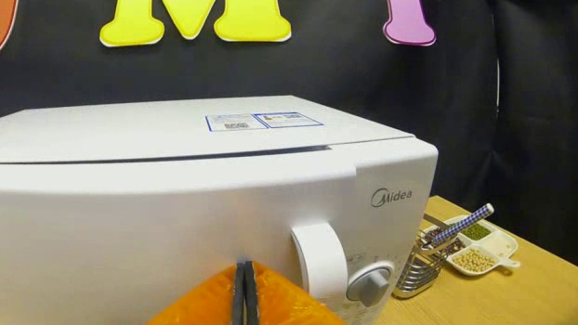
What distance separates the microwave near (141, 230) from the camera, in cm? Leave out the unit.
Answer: 11.5
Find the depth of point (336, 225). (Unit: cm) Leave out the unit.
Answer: 15.1
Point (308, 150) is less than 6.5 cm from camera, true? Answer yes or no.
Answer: No.
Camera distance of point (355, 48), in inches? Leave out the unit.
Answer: 22.0
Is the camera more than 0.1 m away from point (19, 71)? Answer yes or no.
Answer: Yes.
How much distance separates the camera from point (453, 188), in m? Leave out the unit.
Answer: 0.761
